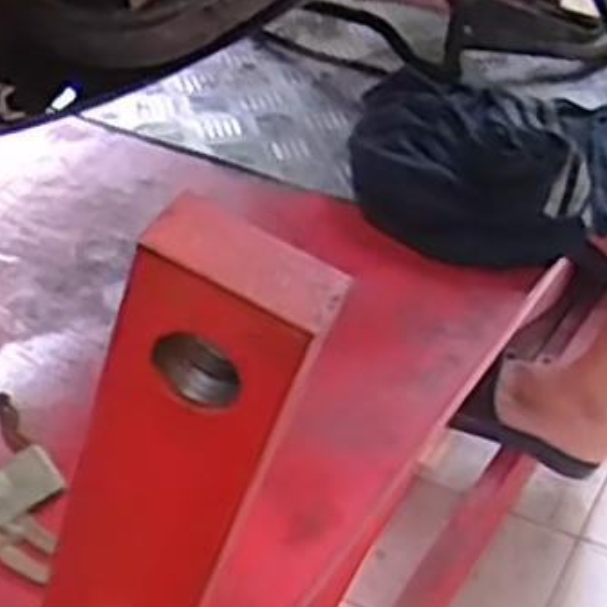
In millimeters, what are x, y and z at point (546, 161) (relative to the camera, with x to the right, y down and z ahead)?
(192, -112, 938)

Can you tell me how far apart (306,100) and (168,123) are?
136mm

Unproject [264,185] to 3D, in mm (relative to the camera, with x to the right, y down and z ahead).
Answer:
(-33, -102, 1036)

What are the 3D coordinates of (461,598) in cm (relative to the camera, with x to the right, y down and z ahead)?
(16.9, 31.6, 128.1)

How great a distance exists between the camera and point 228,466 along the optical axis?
11.02 inches

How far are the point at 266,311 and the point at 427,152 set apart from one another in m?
0.77

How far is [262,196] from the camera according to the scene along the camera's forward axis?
1.02 metres

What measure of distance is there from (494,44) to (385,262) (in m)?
0.39

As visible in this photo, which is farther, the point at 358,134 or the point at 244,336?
the point at 358,134

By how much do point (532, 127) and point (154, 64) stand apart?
0.40 m

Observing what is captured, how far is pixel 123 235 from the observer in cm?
95.7

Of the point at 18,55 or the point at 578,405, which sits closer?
the point at 18,55

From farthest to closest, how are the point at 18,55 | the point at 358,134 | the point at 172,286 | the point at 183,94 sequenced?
the point at 183,94 > the point at 358,134 > the point at 18,55 > the point at 172,286

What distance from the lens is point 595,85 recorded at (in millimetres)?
1165

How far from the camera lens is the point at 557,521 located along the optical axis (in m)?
1.38

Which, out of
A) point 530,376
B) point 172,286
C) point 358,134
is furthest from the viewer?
point 530,376

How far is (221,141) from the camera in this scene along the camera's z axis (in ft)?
3.55

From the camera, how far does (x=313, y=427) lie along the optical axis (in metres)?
0.76

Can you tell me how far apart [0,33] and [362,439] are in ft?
1.05

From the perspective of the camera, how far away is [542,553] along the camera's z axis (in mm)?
1343

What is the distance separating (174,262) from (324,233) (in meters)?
0.71

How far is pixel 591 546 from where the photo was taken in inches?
53.42

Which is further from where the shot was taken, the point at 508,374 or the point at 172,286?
the point at 508,374
